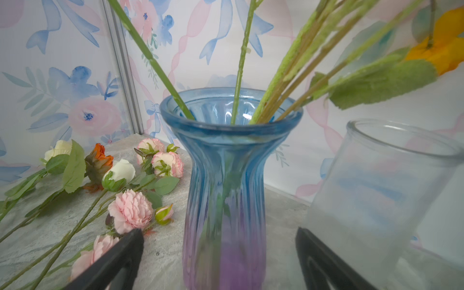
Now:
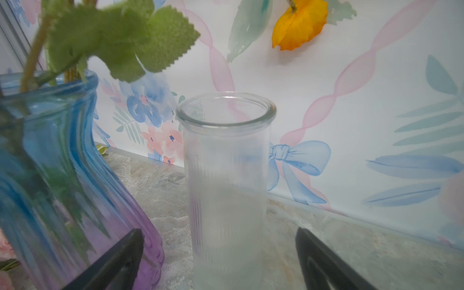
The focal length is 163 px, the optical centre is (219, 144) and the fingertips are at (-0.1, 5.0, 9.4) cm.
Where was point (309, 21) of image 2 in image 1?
[448, 58]
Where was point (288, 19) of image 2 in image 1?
[422, 54]
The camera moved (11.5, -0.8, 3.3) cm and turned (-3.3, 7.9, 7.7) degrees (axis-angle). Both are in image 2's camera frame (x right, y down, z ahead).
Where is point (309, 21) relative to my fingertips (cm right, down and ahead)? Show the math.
Match in image 1: (448, 58)
Lens distortion: small
With the camera's turn undone = (448, 58) rotated by (3.3, -7.9, -7.7) degrees = (386, 35)
Parallax in x = 386 − 309 = 77 px
Pixels from centre = 386 − 219 = 167 px
Depth = (focal length × move right − pixels from centre × move ahead) / parallax = (163 × 11.5 − 167 × 3.3) / 77 = (1874.5 − 551.1) / 77 = 1323.4 / 77 = 17.2 cm
Right of the camera ≈ 9.5 cm
Down from the camera ≈ -12.3 cm
Offset = (right, down, depth) − fingertips = (9.5, -12.3, 17.2) − (-0.1, 5.0, 9.4) = (9.6, -17.3, 7.8) cm
Would the fingertips close on that exact spot? no
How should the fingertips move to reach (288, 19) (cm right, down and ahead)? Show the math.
Match in image 1: (422, 54)
Lens distortion: small
With the camera's turn undone = (422, 54) rotated by (3.3, -7.9, -7.7) degrees = (366, 32)
Parallax in x = 366 − 288 = 78 px
Pixels from centre = 366 − 219 = 147 px
Depth = (focal length × move right − pixels from centre × move ahead) / parallax = (163 × 11.5 − 147 × 3.3) / 78 = (1874.5 − 485.1) / 78 = 1389.4 / 78 = 17.8 cm
Right of the camera ≈ 7.6 cm
Down from the camera ≈ -12.9 cm
Offset = (right, down, depth) − fingertips = (7.6, -12.9, 17.8) − (-0.1, 5.0, 9.4) = (7.7, -17.9, 8.4) cm
Would the fingertips close on that exact spot? no
